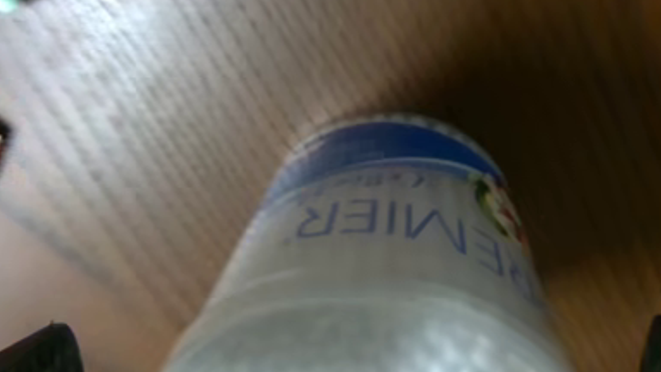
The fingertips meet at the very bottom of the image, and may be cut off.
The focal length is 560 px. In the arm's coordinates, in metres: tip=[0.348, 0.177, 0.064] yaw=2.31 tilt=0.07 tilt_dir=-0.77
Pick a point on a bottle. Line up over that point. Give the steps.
Bottle: at (372, 322)
Where the gripper would land: (349, 369)
Gap right in the picture: about 0.003 m
Gap up in the picture: about 0.017 m
Picture right, in the arm's axes = (cos(yaw), sin(yaw)) = (cos(2.31), sin(2.31)) = (-0.674, 0.739)
Picture up, in the arm's axes = (-sin(yaw), cos(yaw)) = (-0.739, -0.674)
Move = gap right * picture right + gap up * picture up = 0.003 * (-0.674, 0.739) + 0.017 * (-0.739, -0.674) = (-0.015, -0.009) m
Target = tip + move = (0.348, 0.177) + (-0.015, -0.009) = (0.333, 0.168) m
Length of the move = sqrt((-0.015)^2 + (-0.009)^2) = 0.017 m
Lined up already (within 0.02 m)? 0.017 < 0.02, so yes
